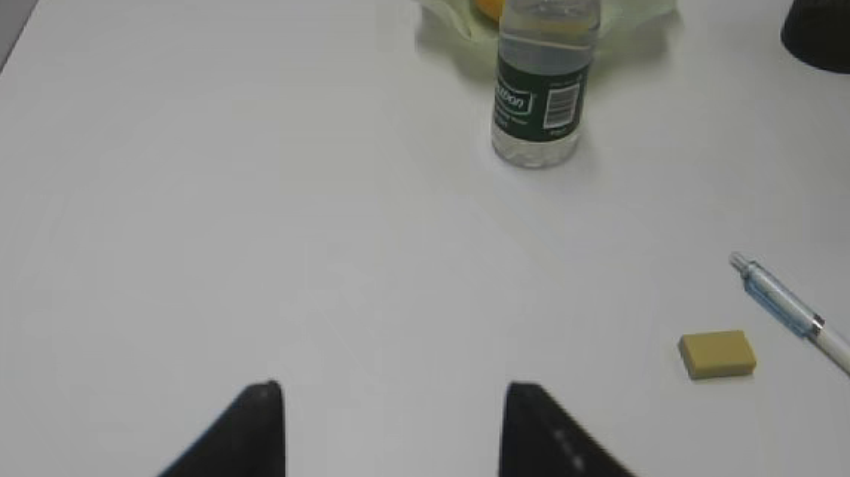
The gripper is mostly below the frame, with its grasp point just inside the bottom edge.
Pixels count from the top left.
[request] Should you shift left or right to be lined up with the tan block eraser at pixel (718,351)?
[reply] Right
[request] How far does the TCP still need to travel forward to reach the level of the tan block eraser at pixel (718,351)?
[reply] About 238mm
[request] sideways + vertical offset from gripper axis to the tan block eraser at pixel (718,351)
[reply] 174mm right; 115mm down
